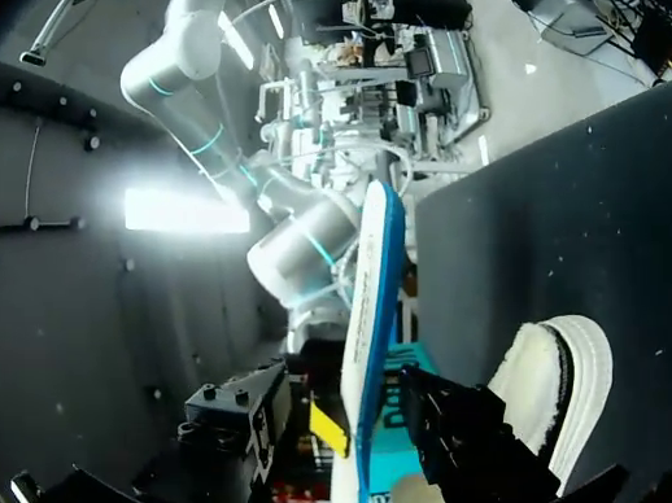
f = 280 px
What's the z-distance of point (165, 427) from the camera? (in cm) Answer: 229.0 cm.
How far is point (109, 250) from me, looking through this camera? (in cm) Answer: 196.8 cm.
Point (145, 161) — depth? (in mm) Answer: 2368 mm.
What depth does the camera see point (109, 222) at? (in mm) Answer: 1959 mm.
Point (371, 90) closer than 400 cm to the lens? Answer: Yes.
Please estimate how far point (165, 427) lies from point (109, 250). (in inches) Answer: 83.4 in.
